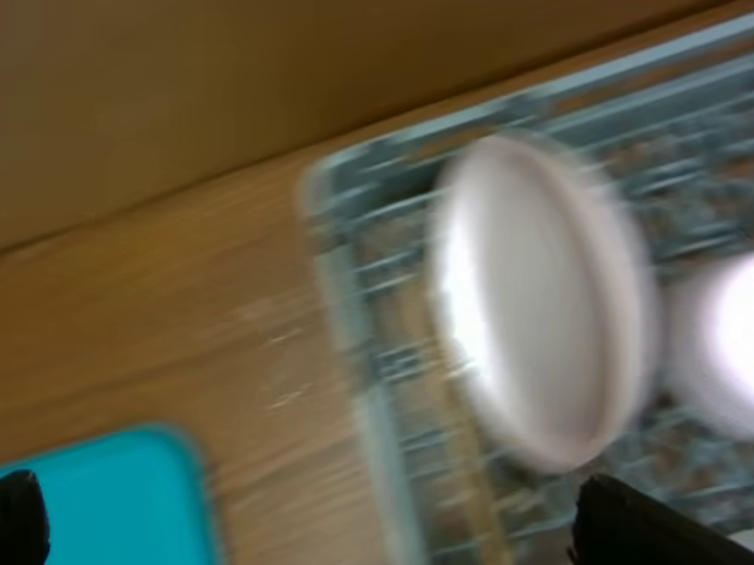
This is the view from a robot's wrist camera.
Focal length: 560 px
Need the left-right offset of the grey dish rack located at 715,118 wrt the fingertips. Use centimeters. 28.8 cm to the right
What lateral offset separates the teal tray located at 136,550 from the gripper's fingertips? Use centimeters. 14.1 cm to the left
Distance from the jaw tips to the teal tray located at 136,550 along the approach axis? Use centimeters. about 25.0 cm
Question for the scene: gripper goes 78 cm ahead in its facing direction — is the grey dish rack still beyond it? no
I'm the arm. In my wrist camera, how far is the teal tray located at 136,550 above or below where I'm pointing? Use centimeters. 30.0 cm down
